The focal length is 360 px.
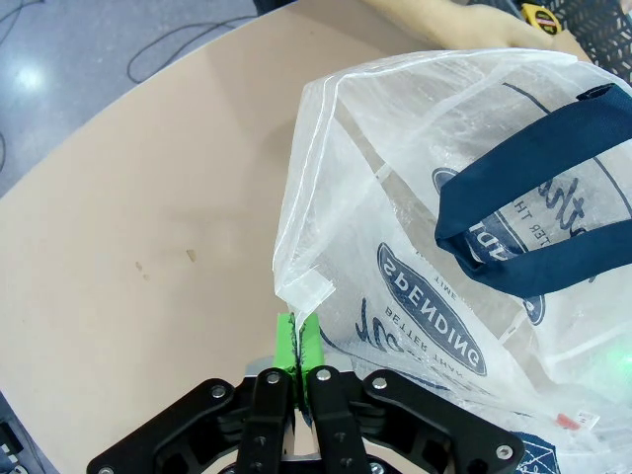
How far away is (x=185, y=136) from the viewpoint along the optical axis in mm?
334

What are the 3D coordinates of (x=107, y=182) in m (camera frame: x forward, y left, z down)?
(0.330, 0.220, -0.063)

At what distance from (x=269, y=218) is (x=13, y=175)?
1518mm

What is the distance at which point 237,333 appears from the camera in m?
0.35

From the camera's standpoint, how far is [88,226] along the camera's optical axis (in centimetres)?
33.1

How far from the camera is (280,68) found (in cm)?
33.7

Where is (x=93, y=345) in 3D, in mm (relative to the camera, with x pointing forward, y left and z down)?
(336, 250, 116)

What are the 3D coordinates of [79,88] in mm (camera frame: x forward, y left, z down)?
(1145, 968, -628)

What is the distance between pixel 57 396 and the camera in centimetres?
33.4

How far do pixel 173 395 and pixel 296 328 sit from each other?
0.951ft

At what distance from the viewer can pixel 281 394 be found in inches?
3.78

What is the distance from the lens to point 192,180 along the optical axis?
337mm

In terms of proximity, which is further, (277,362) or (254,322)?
(254,322)

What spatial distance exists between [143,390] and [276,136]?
1.014ft

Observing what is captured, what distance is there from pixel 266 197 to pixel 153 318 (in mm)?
172

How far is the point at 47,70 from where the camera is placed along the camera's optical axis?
3.689 ft

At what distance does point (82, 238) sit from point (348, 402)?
356mm

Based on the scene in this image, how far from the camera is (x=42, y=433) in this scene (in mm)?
333

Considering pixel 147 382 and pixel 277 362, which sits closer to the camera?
pixel 277 362

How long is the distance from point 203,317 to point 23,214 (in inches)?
10.15

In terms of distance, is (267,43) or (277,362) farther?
(267,43)
